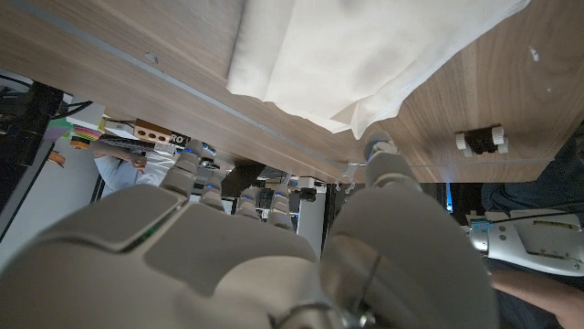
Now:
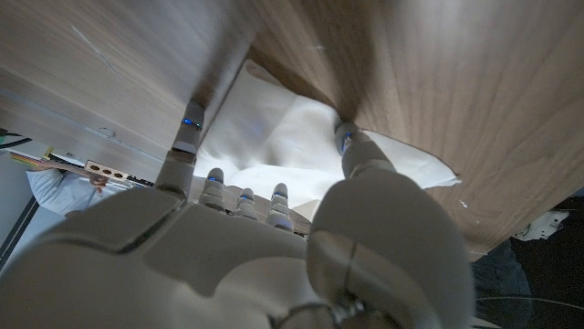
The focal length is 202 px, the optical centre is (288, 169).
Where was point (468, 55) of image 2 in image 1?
out of view
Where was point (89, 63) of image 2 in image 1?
out of view
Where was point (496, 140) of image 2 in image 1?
out of view
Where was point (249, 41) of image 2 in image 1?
out of view
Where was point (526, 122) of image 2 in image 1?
out of view
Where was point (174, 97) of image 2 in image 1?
out of view
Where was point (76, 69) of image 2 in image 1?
out of view
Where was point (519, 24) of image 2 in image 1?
out of view
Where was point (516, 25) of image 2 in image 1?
out of view
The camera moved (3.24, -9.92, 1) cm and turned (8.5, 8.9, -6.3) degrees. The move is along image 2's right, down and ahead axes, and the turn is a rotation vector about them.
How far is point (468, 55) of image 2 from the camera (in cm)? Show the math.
Match in image 1: out of view, so can't triangulate
Estimated depth ≈ 7.8 cm
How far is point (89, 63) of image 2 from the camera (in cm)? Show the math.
Match in image 1: out of view, so can't triangulate
Estimated depth ≈ 12.3 cm
